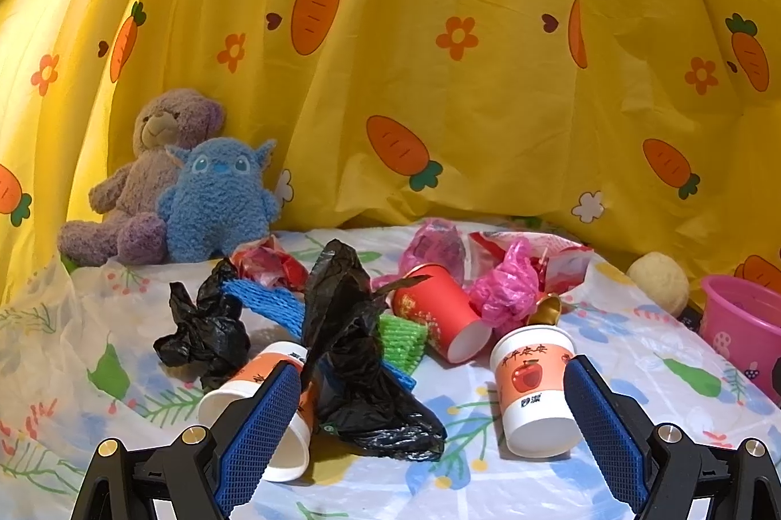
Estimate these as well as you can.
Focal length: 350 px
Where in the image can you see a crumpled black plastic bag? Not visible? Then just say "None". [357, 363]
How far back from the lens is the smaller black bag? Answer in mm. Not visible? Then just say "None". 234
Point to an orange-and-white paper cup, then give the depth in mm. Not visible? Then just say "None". [289, 451], 163 mm
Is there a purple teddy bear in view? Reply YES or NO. YES
